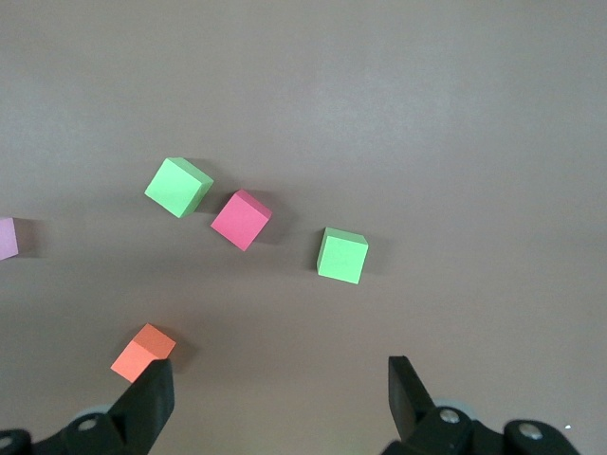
The point at (52, 93) vs the point at (486, 416): is the first one nearer the camera?
[A] Yes
[B] No
-> [A] Yes
Please verify whether the lens is less than 0.36 meters from the point at (312, 50).
[A] Yes
[B] No
-> [B] No
how far the point at (486, 416) from the point at (358, 177)
[A] 1.29 meters
[B] 0.79 meters
[C] 0.48 meters
[D] 2.11 meters
-> [C] 0.48 meters
Estimate how far from the lens the point at (117, 211) is.
[A] 0.28 meters
[B] 0.57 meters
[C] 0.82 meters
[D] 0.40 meters
-> [B] 0.57 meters
Report the depth value at the point at (255, 263).
[A] 0.59 meters
[B] 1.19 meters
-> [A] 0.59 meters
